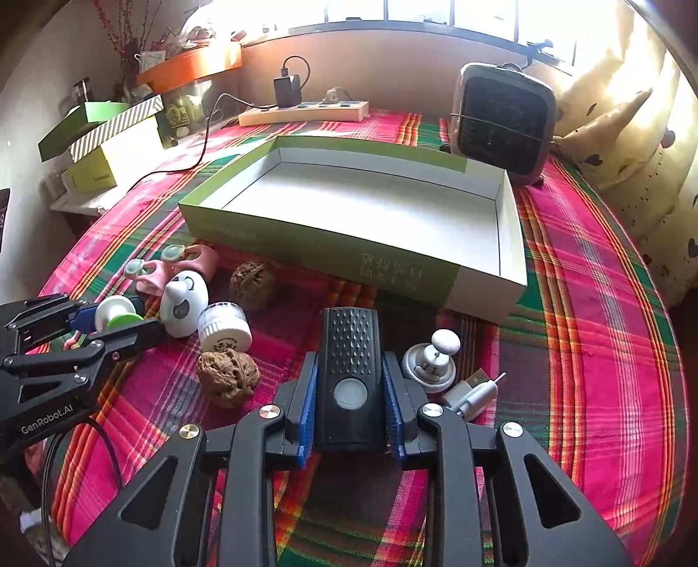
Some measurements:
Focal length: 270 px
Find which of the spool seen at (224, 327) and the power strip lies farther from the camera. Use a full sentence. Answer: Between the spool seen at (224, 327) and the power strip, the one lying at greater depth is the power strip.
